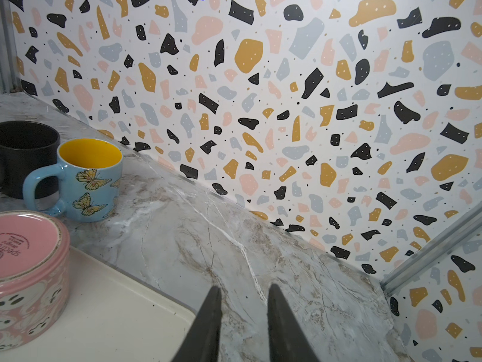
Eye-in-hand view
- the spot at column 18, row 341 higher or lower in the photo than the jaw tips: lower
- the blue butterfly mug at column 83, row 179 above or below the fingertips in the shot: above
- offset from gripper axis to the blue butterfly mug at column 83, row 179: 23.8 cm left, 5.0 cm down
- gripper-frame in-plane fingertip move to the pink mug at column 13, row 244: 21.7 cm left, 5.1 cm down
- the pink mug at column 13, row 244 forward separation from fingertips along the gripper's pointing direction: 8.7 cm
